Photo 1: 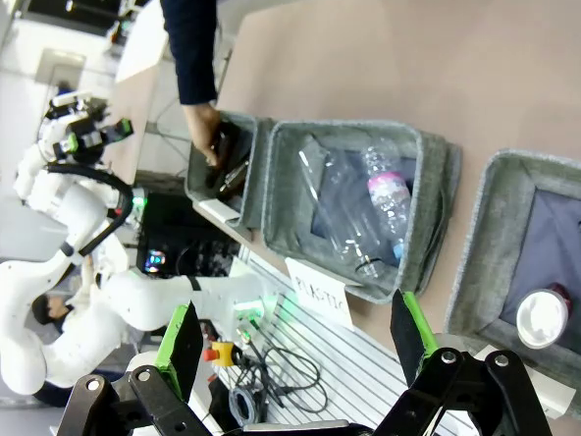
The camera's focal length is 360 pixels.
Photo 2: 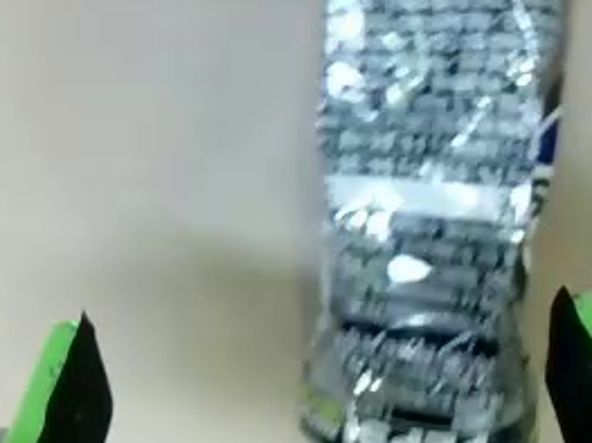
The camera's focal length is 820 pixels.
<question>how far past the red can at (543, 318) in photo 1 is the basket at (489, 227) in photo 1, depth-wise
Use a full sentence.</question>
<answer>With the red can at (543, 318) in photo 1 set to zero depth, the basket at (489, 227) in photo 1 sits at 11.6 centimeters.</answer>
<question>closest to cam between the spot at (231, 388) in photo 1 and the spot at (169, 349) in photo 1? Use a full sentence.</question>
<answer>Measured from the camera, the closer of the spot at (231, 388) in photo 1 and the spot at (169, 349) in photo 1 is the spot at (169, 349) in photo 1.</answer>
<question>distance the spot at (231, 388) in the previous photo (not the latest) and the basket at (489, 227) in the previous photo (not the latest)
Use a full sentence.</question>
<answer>The segment joining the spot at (231, 388) in the previous photo (not the latest) and the basket at (489, 227) in the previous photo (not the latest) has a length of 96.2 centimeters.</answer>
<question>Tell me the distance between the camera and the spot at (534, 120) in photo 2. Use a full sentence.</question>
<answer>Relative to the camera, the spot at (534, 120) in photo 2 sits at a depth of 14.1 centimeters.</answer>
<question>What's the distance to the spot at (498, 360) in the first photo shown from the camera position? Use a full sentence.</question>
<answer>The picture puts the spot at (498, 360) in the first photo shown at a depth of 9.2 centimeters.</answer>
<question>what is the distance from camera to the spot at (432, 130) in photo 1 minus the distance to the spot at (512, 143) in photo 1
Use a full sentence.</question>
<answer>From the camera, the spot at (432, 130) in photo 1 is more distant than the spot at (512, 143) in photo 1 by 9.5 centimeters.</answer>
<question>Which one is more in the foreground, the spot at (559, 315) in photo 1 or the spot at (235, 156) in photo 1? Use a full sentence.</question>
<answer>Of the spot at (559, 315) in photo 1 and the spot at (235, 156) in photo 1, the camera is closer to the spot at (559, 315) in photo 1.</answer>
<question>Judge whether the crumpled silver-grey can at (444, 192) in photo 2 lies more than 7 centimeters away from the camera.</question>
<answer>yes</answer>
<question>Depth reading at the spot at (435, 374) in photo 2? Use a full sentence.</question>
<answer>Measured from the camera, the spot at (435, 374) in photo 2 is 14.8 centimeters away.</answer>
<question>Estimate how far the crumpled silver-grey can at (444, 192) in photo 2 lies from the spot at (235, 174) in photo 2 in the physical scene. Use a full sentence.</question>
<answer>The distance separating the spot at (235, 174) in photo 2 and the crumpled silver-grey can at (444, 192) in photo 2 is roughly 6.7 centimeters.</answer>
